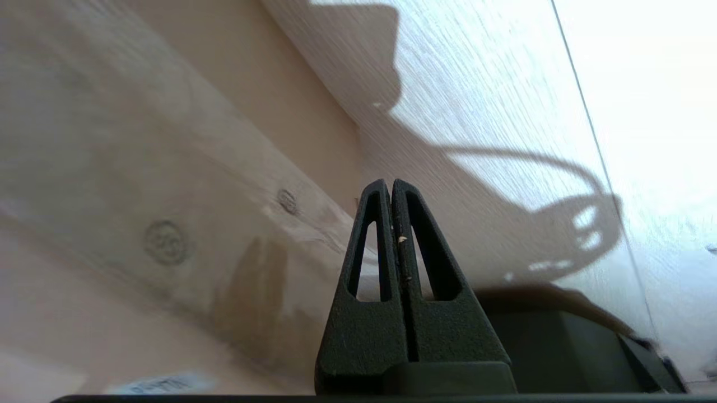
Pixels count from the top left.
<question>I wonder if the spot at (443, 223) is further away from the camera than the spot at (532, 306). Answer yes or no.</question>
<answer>No</answer>
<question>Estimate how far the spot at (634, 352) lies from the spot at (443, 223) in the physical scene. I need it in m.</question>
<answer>0.314 m</answer>
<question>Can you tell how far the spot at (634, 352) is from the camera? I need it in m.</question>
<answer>0.428 m</answer>
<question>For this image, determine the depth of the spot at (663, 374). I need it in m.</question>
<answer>0.458 m</answer>
